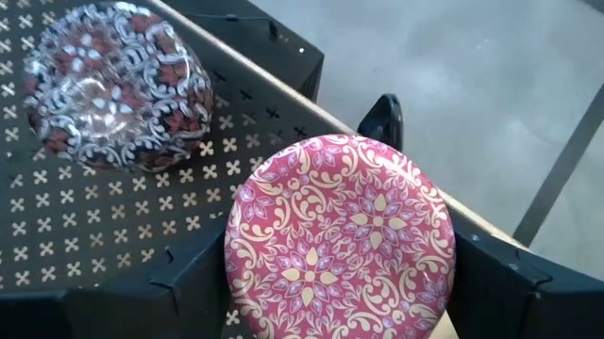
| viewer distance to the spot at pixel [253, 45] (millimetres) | 657 |
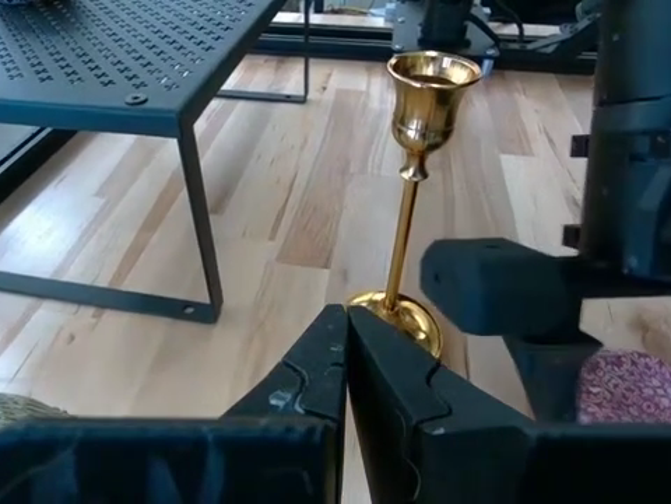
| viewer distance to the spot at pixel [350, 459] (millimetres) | 217 |
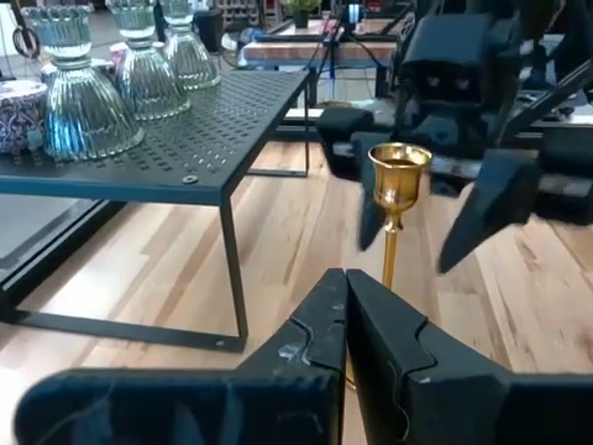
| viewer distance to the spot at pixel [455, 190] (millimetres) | 257 |
